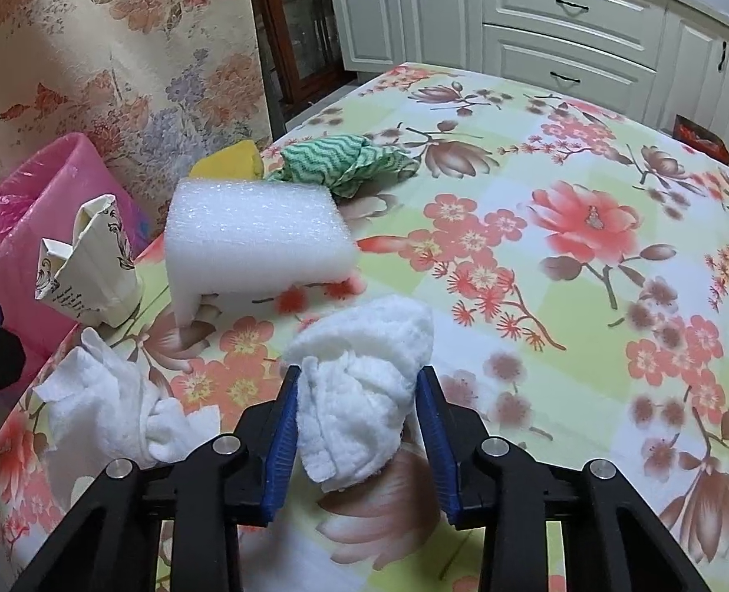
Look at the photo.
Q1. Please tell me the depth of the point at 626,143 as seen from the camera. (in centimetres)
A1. Approximately 23.5cm.

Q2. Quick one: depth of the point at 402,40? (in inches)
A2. 54.6in.

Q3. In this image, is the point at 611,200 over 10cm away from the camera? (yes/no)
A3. Yes.

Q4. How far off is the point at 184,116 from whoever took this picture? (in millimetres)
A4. Its depth is about 426mm.

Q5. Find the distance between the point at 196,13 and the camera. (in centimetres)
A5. 35.6cm from the camera.

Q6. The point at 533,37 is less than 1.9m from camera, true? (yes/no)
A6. Yes.

